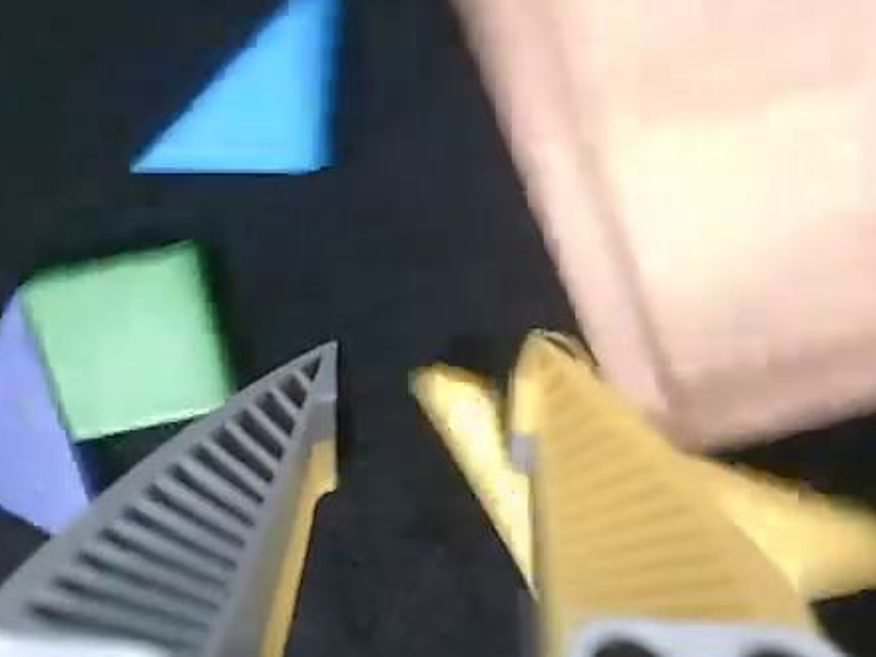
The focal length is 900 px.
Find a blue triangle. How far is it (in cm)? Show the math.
Pixel: (257, 92)
Edge pixels: (224, 66), (326, 163)
Span in pixels = √((326 - 224)² + (163 - 66)²) = 141 px
Real span ≈ 2.6 cm
Distance from the camera = focal length · real span / span in pixels = 900 · 2.6 / 141 = 16.6 cm
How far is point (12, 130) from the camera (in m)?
0.178
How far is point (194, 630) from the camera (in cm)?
7.9
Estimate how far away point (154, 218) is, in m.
0.184
